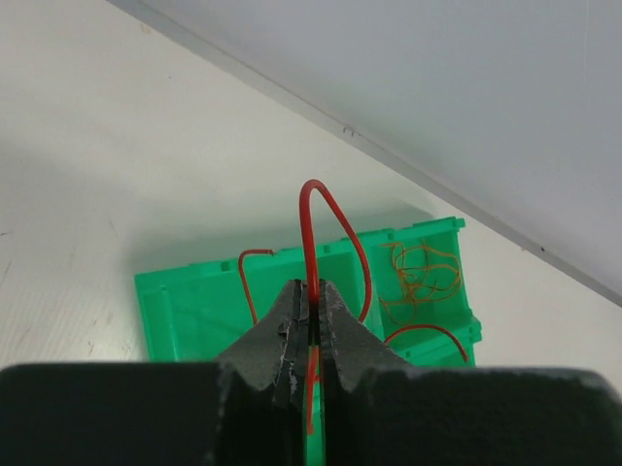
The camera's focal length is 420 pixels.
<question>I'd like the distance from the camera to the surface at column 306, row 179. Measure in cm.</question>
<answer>44.7</answer>
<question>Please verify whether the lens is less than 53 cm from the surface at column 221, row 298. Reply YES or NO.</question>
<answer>YES</answer>
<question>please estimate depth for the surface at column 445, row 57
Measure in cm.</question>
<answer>33.8</answer>
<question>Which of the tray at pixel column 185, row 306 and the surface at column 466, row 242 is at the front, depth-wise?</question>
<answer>tray at pixel column 185, row 306</answer>
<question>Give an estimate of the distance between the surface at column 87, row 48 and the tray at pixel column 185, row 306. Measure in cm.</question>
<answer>23.2</answer>
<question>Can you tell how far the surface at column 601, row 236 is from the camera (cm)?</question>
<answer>56.5</answer>
